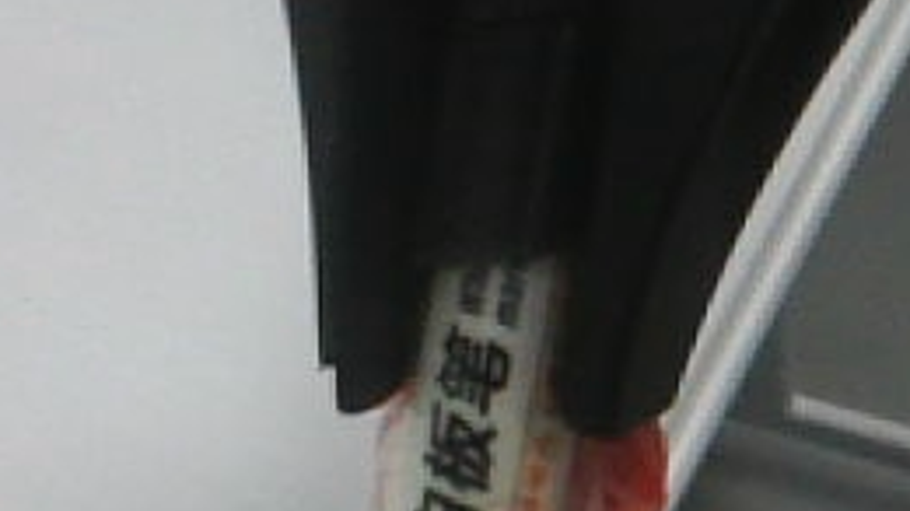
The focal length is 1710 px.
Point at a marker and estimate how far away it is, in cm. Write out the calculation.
Position in the image: (474, 453)
Edges: (383, 465), (563, 492)
Size in the image = sqrt((563 - 383)^2 + (492 - 465)^2) = 182 px
Actual size: about 1.6 cm
Depth = focal length * actual size / size in the image = 1710 * 1.6 / 182 = 15.0 cm
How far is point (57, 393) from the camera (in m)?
0.370
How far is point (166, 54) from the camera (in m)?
0.387
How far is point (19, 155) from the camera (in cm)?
36.4
